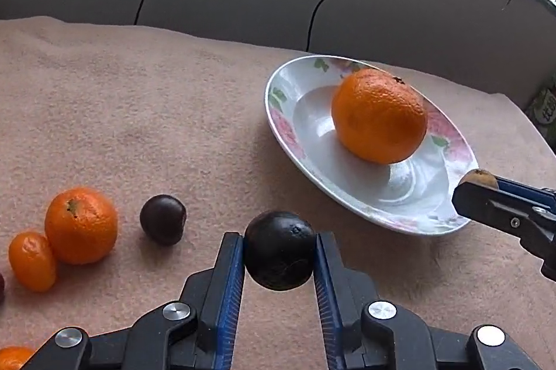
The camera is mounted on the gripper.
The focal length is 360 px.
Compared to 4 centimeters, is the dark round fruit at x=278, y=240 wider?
no

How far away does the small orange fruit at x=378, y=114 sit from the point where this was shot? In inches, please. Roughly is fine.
9 inches

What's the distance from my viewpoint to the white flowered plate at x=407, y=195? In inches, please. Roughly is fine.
10 inches

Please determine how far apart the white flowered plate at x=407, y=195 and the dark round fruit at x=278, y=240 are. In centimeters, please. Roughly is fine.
17 centimeters

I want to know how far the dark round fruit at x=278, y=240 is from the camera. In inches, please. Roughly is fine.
4 inches

